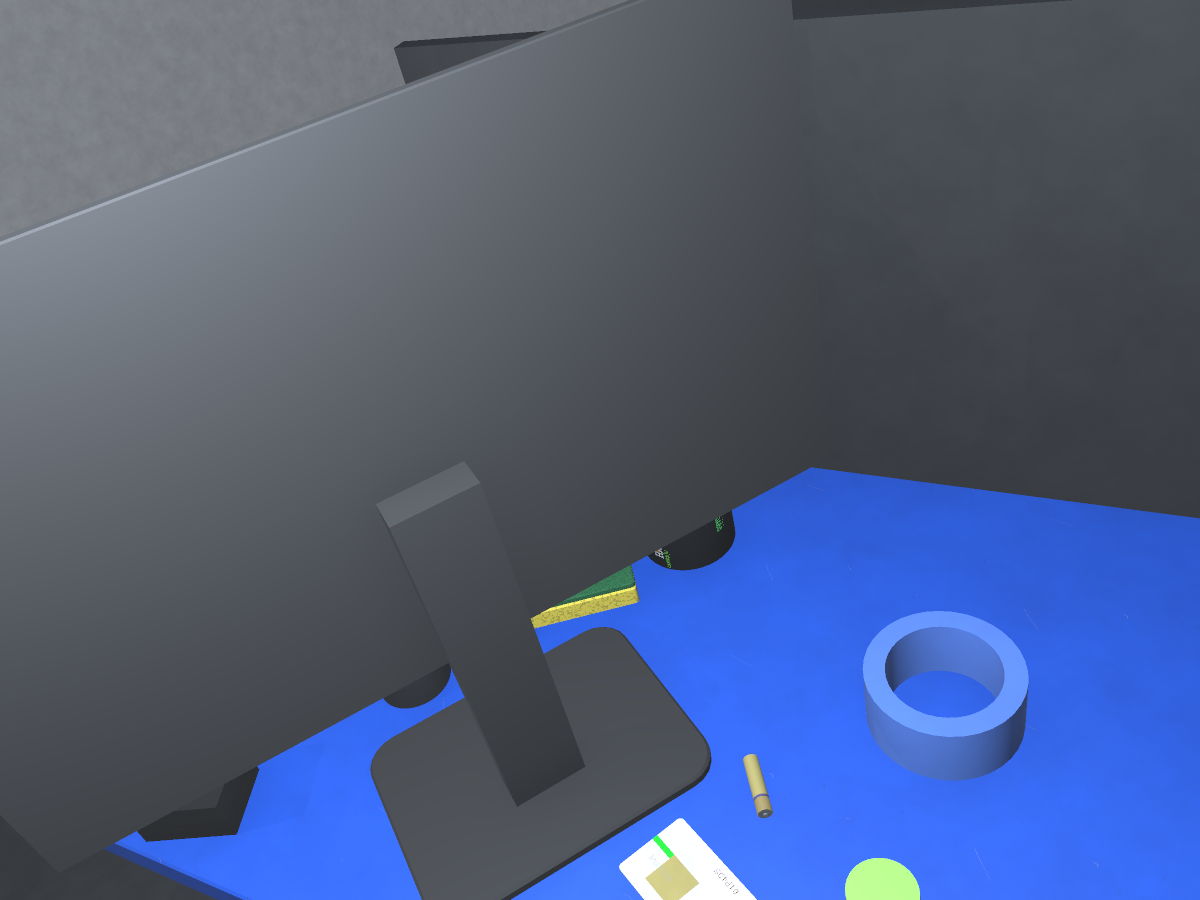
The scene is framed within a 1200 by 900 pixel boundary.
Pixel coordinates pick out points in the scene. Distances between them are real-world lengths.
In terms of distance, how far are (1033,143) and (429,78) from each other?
63.1 centimetres

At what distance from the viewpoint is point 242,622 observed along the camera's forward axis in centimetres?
57.4

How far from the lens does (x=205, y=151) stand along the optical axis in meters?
3.84

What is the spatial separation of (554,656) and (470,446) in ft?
0.94

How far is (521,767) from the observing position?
70.3 centimetres

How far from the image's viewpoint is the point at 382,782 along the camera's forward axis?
0.76 meters

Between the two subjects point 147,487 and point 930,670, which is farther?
point 930,670

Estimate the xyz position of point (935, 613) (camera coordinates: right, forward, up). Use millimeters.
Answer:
(236, 727, -115)

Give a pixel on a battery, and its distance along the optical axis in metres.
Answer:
[757,786], 0.693 metres

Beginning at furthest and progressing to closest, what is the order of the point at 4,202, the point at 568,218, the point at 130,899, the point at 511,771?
the point at 4,202, the point at 130,899, the point at 511,771, the point at 568,218

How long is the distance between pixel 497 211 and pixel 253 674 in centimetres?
29.9

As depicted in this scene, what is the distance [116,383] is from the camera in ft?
1.57

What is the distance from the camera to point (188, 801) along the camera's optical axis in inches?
24.29

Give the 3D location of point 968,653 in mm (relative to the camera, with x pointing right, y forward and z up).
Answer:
(258, 723, -142)

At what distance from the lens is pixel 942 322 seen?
105.5 cm

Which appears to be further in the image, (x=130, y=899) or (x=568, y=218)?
(x=130, y=899)

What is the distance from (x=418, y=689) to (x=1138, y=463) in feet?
2.50

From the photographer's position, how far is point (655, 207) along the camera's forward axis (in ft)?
1.87
